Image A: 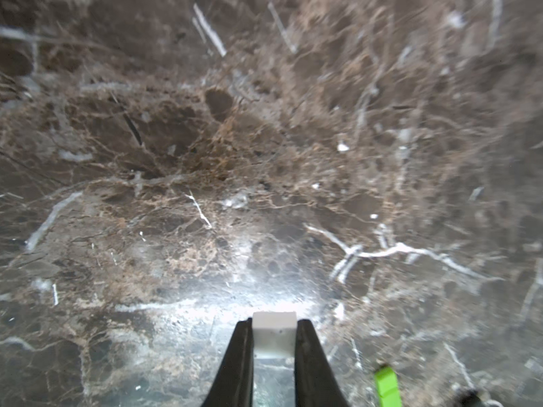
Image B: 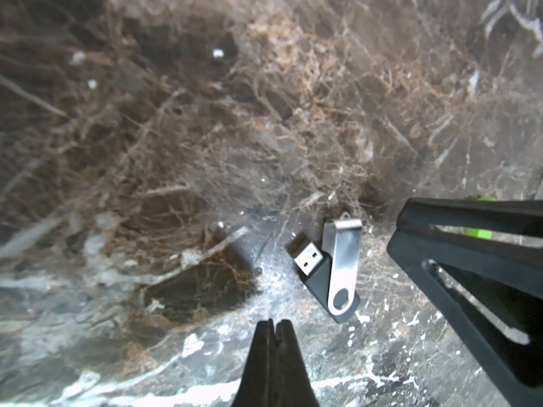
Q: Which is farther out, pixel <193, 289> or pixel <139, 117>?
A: pixel <193, 289>
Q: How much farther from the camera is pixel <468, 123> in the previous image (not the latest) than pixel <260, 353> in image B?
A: 107 mm
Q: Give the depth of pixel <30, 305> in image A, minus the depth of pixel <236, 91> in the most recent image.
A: 48 mm
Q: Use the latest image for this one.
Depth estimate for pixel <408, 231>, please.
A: 98 mm
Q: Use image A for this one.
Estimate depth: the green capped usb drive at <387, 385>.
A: 205 mm
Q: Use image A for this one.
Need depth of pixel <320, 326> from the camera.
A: 184 mm
